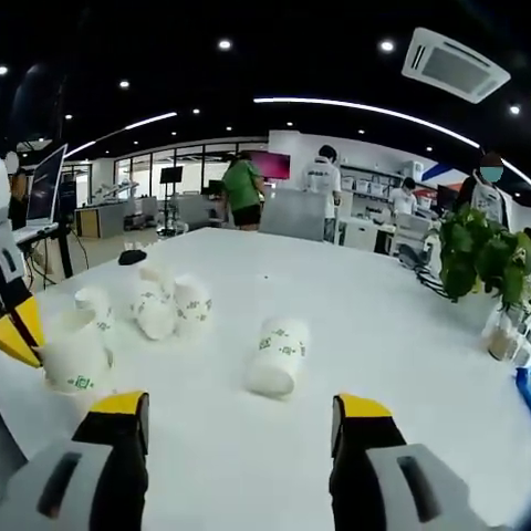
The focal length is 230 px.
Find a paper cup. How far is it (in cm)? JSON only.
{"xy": [191, 298], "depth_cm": 33.8}
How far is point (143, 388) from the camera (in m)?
0.249
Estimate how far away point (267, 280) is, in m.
0.590
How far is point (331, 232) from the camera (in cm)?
250.5
